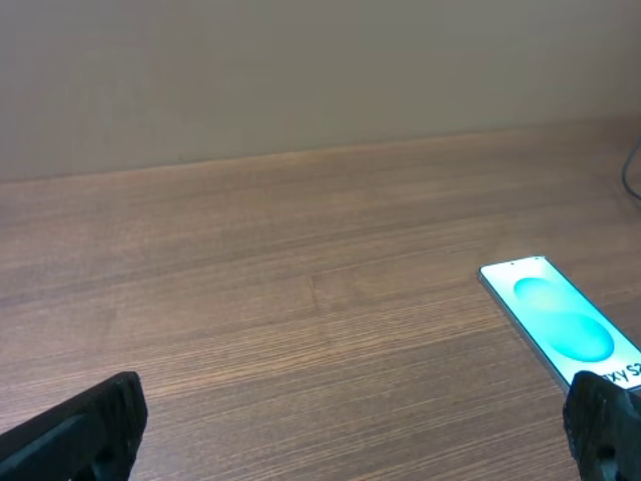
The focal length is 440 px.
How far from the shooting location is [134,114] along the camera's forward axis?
558 millimetres

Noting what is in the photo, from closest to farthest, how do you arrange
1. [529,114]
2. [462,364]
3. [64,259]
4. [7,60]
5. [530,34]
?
[462,364], [64,259], [7,60], [530,34], [529,114]

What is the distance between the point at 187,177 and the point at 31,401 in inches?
12.78

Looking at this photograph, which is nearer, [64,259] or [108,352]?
[108,352]

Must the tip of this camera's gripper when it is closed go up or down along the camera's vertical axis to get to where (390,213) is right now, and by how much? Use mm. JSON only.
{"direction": "up", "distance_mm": 64}

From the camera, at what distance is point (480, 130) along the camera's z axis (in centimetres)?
66.8

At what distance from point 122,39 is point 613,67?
28.15 inches

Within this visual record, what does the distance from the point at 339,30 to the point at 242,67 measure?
0.13 m

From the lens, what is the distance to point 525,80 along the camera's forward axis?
0.64m

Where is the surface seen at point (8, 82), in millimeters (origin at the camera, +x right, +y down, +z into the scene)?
(-348, -177, 514)

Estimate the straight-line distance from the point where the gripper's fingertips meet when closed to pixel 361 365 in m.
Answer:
0.22

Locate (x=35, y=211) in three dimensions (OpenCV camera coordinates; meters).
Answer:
(-0.315, -0.032, 0.508)

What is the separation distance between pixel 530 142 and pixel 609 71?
198 mm

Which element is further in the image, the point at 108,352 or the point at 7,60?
the point at 7,60

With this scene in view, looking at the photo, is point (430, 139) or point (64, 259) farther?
point (430, 139)

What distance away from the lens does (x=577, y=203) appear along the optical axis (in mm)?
476

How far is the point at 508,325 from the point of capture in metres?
0.33

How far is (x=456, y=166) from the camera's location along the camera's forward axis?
0.57 metres

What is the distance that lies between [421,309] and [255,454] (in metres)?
0.17

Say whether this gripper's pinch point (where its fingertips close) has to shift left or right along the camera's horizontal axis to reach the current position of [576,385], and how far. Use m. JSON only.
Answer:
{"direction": "right", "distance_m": 0.048}

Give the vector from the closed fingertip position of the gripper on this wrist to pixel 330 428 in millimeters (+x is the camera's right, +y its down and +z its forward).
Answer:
(-1, 83, 174)

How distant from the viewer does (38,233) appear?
47.1 centimetres

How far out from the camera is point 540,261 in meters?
0.38

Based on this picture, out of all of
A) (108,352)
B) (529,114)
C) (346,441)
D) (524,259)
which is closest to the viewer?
(346,441)

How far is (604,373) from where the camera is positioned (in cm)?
27.6

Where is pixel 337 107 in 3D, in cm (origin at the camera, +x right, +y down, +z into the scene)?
(2.4, -18.5, 60.4)

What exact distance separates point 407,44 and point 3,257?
523 millimetres
